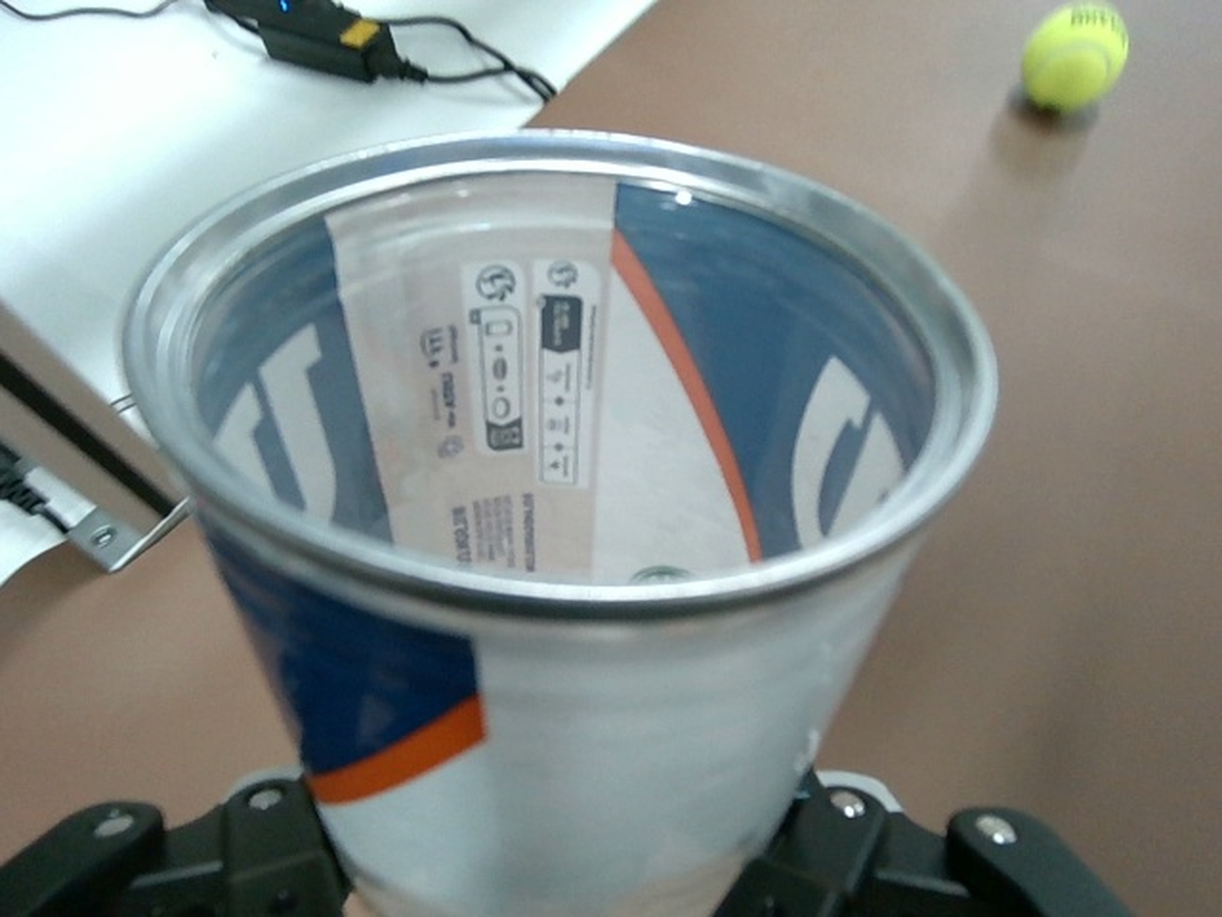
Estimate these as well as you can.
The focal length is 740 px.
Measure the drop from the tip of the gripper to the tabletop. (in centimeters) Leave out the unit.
18.4
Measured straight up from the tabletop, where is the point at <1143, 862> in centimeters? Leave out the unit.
0.0
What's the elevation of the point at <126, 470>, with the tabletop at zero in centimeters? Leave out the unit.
5.3
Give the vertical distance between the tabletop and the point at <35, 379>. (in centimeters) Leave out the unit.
11.7
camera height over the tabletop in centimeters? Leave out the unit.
35.7
